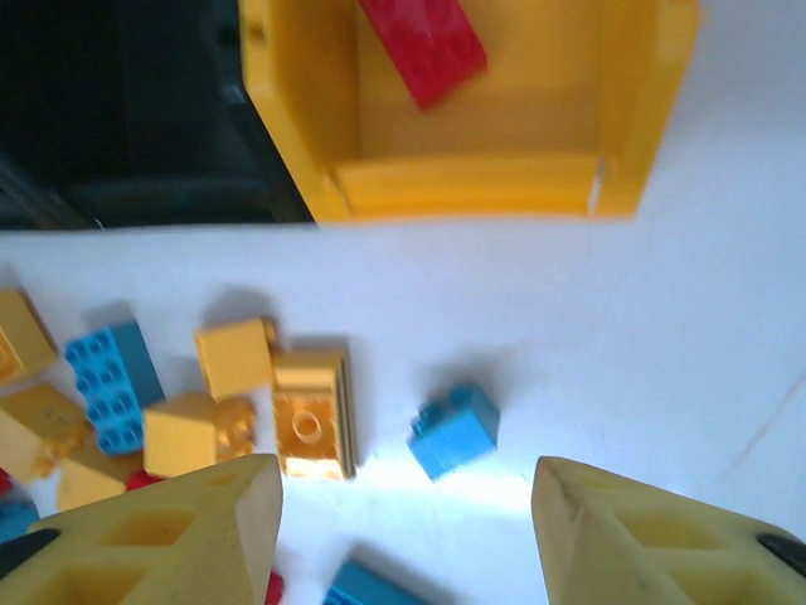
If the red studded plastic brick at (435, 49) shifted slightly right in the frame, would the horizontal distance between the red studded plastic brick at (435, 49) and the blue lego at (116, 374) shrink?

No.

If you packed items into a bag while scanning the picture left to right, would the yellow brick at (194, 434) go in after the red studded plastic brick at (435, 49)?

No.

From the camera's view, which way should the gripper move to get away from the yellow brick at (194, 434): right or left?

Right.

